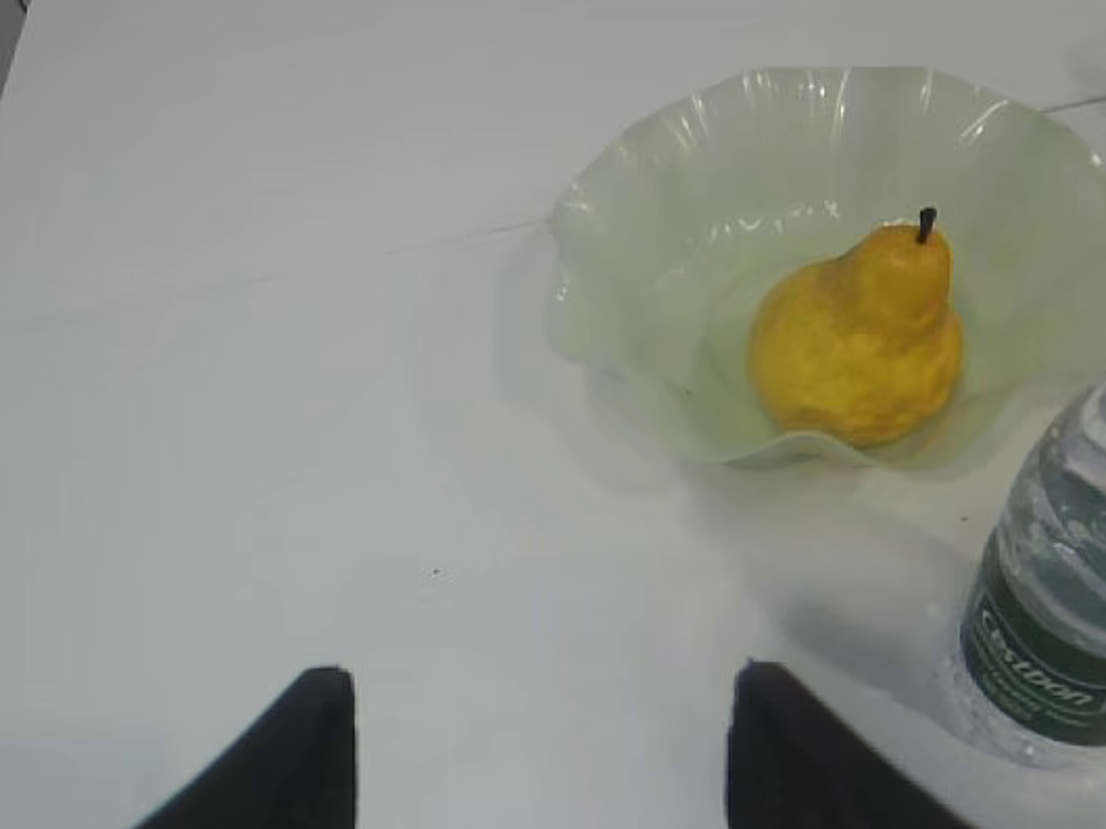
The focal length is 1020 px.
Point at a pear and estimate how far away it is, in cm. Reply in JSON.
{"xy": [856, 337], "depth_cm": 34.7}
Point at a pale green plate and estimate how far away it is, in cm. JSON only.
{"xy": [645, 232], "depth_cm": 44.7}
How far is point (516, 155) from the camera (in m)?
0.536
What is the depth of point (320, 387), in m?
0.458
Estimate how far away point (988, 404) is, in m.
0.362
